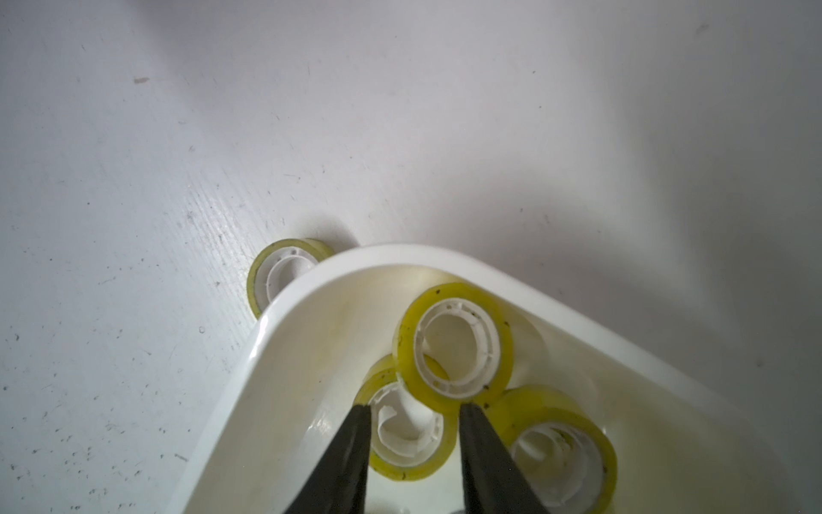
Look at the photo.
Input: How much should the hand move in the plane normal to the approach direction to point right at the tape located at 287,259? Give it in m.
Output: 0.061 meters left / 0.024 meters up
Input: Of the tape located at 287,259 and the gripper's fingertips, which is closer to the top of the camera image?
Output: the tape located at 287,259
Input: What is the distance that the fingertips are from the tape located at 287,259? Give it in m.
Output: 0.088 meters
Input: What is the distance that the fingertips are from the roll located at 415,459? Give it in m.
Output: 0.050 meters
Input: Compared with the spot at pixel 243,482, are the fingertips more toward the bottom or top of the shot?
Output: top
